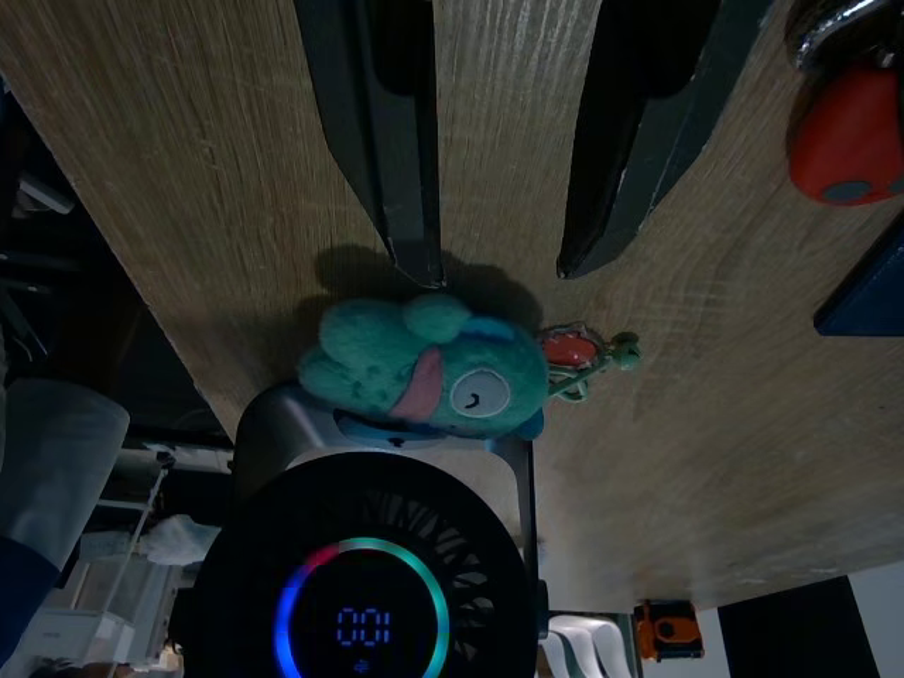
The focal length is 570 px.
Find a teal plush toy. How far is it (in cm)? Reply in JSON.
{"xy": [438, 366], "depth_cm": 21.5}
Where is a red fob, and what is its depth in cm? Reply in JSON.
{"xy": [845, 161], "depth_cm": 15.5}
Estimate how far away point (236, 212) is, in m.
0.201
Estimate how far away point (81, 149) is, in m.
0.179
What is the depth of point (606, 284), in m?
0.228
